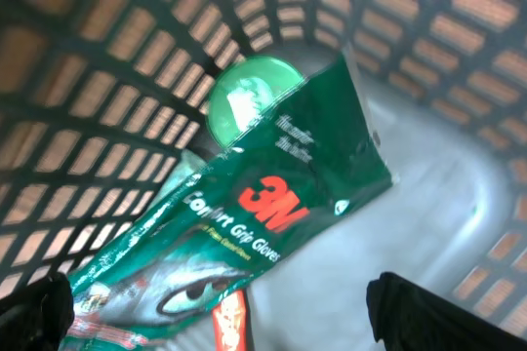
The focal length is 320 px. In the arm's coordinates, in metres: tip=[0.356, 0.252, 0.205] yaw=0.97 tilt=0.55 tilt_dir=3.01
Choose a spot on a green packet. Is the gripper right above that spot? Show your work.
Green packet: at (299, 174)
Going straight down, the gripper lands at: (273, 231)
Gap right in the picture ≈ 0.019 m
Gap up in the picture ≈ 0.038 m
Picture right, in the arm's axes = (cos(yaw), sin(yaw)) = (cos(0.97), sin(0.97)) = (0.565, 0.825)
Picture up, in the arm's axes = (-sin(yaw), cos(yaw)) = (-0.825, 0.565)
Move = gap right × picture right + gap up × picture up = 0.019 × (0.565, 0.825) + 0.038 × (-0.825, 0.565) = (-0.021, 0.037) m
Goal = tip + move = (0.356, 0.252) + (-0.021, 0.037) = (0.335, 0.289) m
Distance to move = √((-0.021)² + 0.037²) = 0.043 m
Lined up (within 0.02 m)? 0.043 ≥ 0.02, so no
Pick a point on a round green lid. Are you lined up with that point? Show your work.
Round green lid: at (254, 81)
Going straight down, the gripper lands at: (273, 231)
Gap right in the picture ≈ -0.008 m
Gap up in the picture ≈ 0.095 m
Picture right, in the arm's axes = (cos(yaw), sin(yaw)) = (cos(0.97), sin(0.97)) = (0.565, 0.825)
Picture up, in the arm's axes = (-sin(yaw), cos(yaw)) = (-0.825, 0.565)
Move = gap right × picture right + gap up × picture up = -0.008 × (0.565, 0.825) + 0.095 × (-0.825, 0.565) = (-0.083, 0.047) m
Goal = tip + move = (0.356, 0.252) + (-0.083, 0.047) = (0.273, 0.299) m
Distance to move = √((-0.083)² + 0.047²) = 0.095 m
Lined up (within 0.02 m)? 0.095 ≥ 0.02, so no
